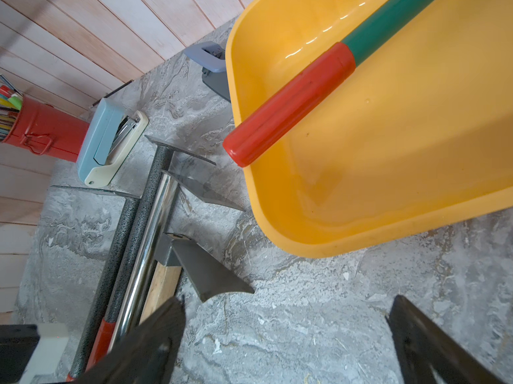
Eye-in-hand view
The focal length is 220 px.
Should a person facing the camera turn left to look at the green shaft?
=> yes
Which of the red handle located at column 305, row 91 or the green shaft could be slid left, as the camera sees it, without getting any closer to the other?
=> the red handle
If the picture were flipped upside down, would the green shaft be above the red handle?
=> no
